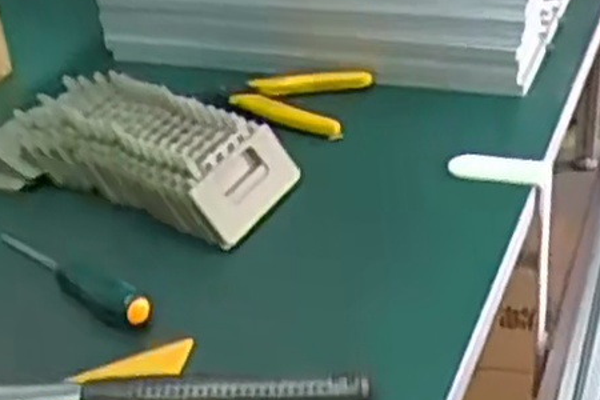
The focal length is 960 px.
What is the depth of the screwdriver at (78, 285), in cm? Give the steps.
Edges: (2, 241), (151, 301)
Actual span parallel to the image plane: about 9.0 cm
Span in the image = sqrt((151 - 2)^2 + (301 - 241)^2) = 161 px
Depth = focal length * actual span / span in the image = 960 * 9.0 / 161 = 53.7 cm
